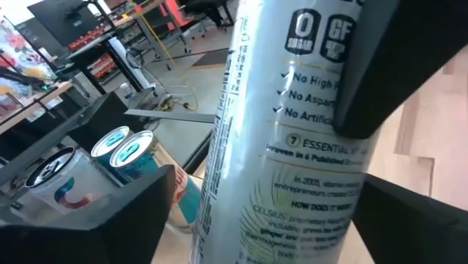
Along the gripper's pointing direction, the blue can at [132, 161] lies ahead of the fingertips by eleven centimetres.
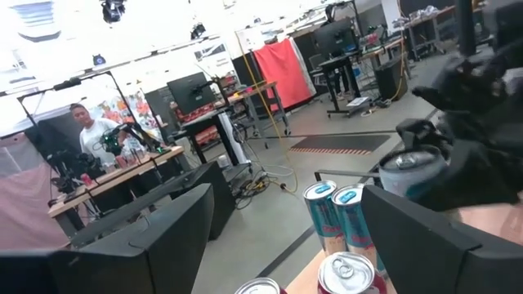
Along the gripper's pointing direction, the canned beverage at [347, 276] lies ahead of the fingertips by nine centimetres.
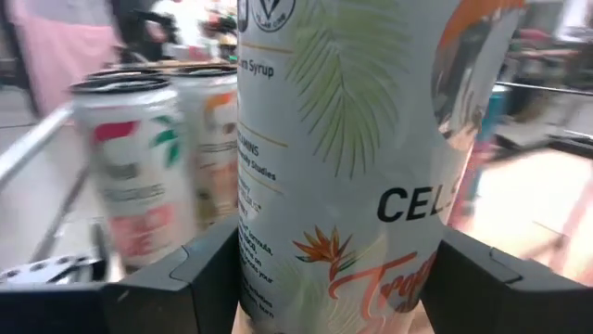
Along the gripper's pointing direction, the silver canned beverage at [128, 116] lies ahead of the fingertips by six centimetres.
